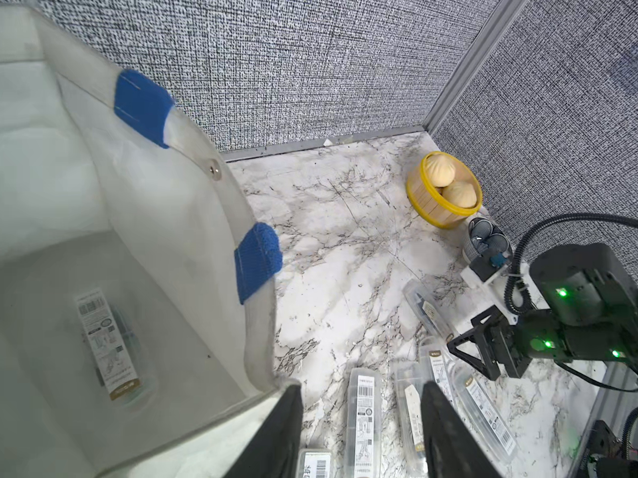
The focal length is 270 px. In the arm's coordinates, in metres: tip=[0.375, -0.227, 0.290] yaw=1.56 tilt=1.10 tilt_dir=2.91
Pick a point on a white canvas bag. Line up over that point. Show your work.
White canvas bag: pixel (152, 198)
Spot straight below the gripper: (261, 421)
Gap right in the image ≈ -0.140 m
Gap up in the image ≈ 0.155 m
Image right, in the arm's axes = (cos(yaw), sin(yaw)) = (cos(1.56), sin(1.56)) = (0.011, 1.000)
Image up, in the arm's axes = (-sin(yaw), cos(yaw)) = (-1.000, 0.011)
Move = gap right × image right + gap up × image up = -0.140 × (0.011, 1.000) + 0.155 × (-1.000, 0.011) = (-0.157, -0.138) m
New position = tip + move = (0.375, -0.227) + (-0.157, -0.138) = (0.218, -0.365) m
Distance to move = √((-0.157)² + (-0.138)²) = 0.209 m
Already lined up (within 0.02 m)? 0.209 ≥ 0.02, so no
